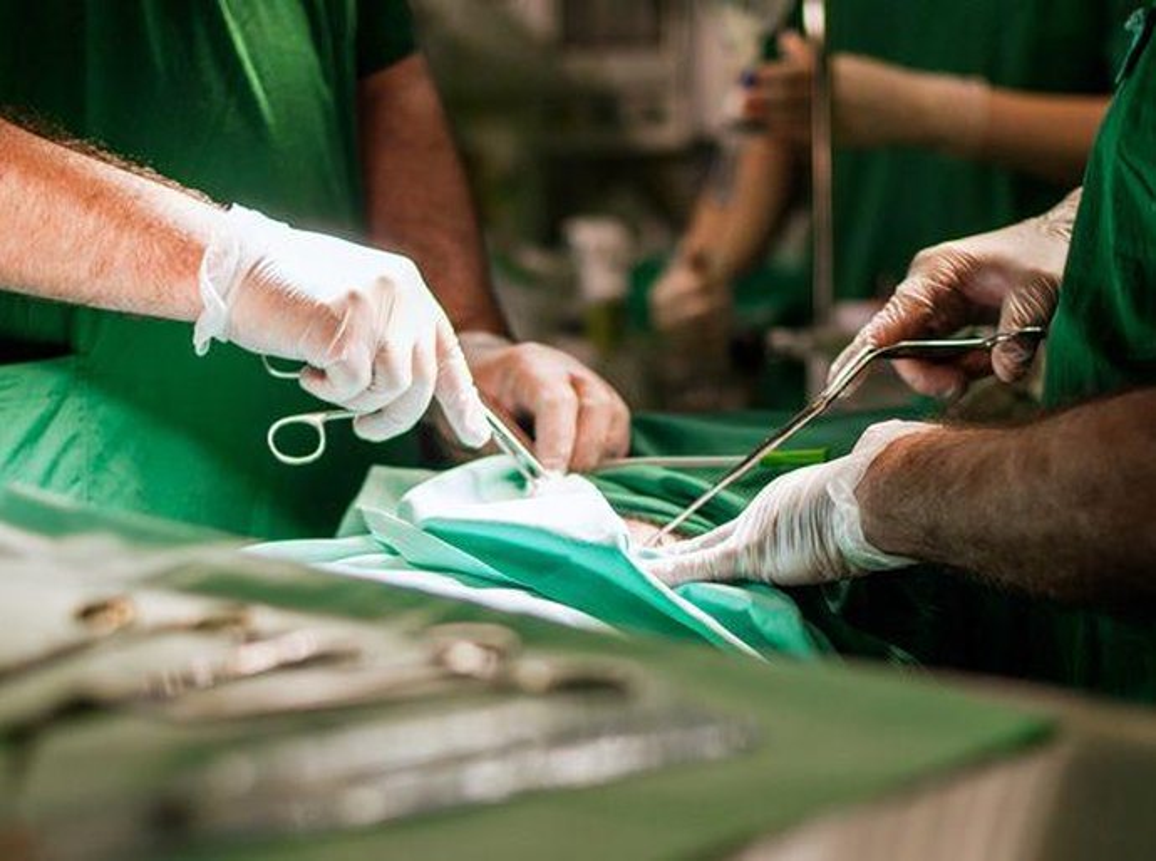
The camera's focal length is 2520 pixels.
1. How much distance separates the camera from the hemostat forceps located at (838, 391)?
1.33 metres
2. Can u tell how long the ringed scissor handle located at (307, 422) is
0.05 metres
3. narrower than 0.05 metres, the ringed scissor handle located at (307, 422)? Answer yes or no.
yes
